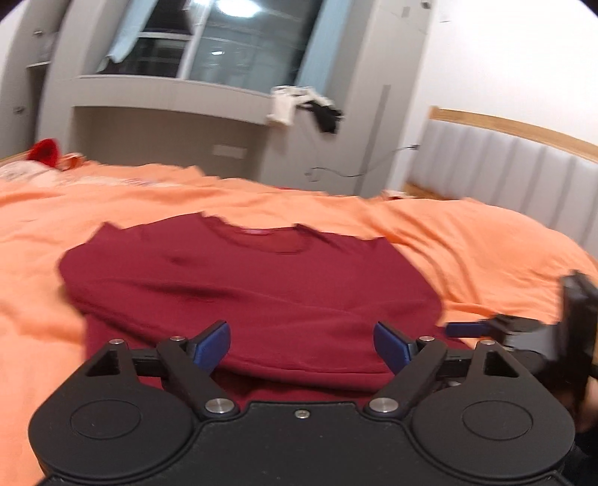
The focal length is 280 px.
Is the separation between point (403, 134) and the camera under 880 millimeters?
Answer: no
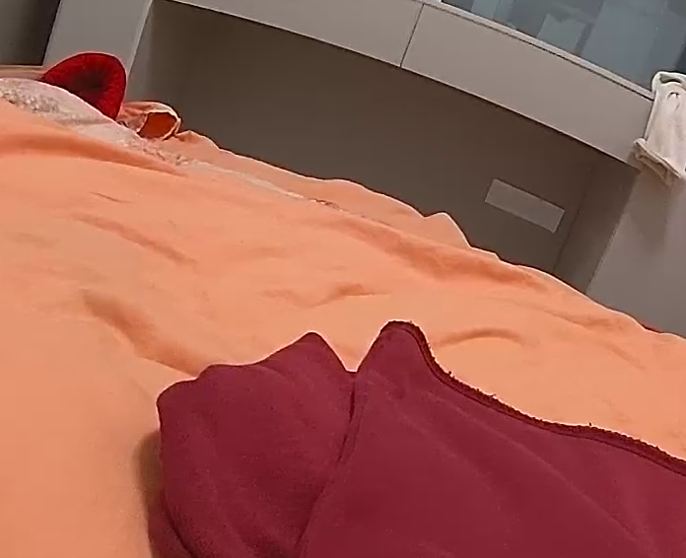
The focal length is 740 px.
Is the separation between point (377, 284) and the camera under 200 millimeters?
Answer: no
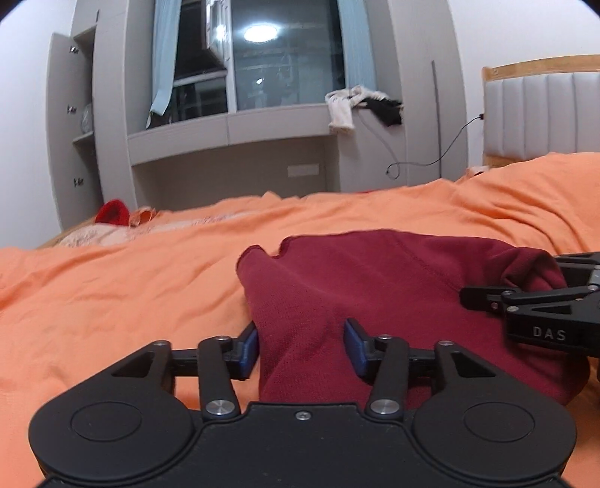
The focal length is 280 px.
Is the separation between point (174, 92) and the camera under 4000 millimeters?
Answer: yes
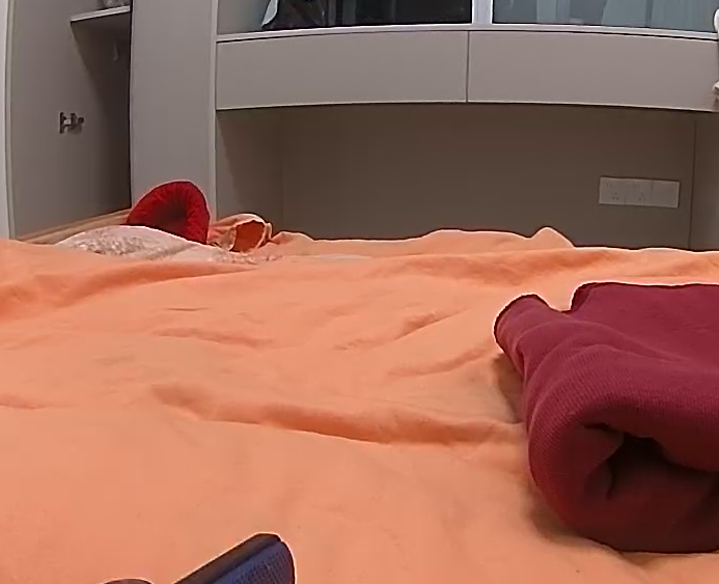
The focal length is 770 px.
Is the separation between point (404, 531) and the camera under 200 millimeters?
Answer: no
